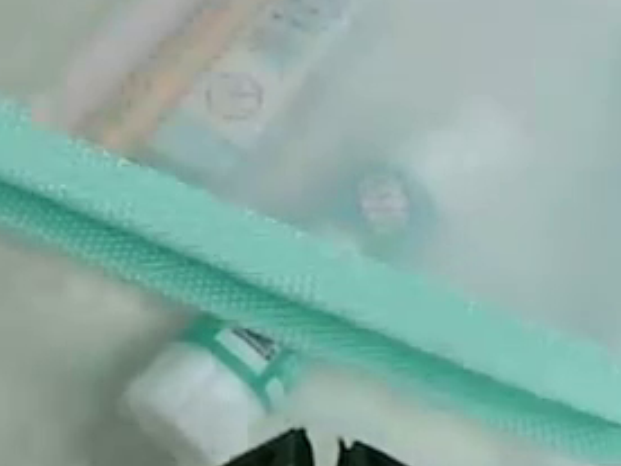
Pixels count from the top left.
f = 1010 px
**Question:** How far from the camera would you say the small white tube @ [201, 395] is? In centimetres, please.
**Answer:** Roughly 15.7 cm from the viewpoint.

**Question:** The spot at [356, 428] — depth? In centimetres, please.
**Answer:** 17.9 cm or so.

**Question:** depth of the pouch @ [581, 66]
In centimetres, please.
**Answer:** Maybe 22.1 cm.

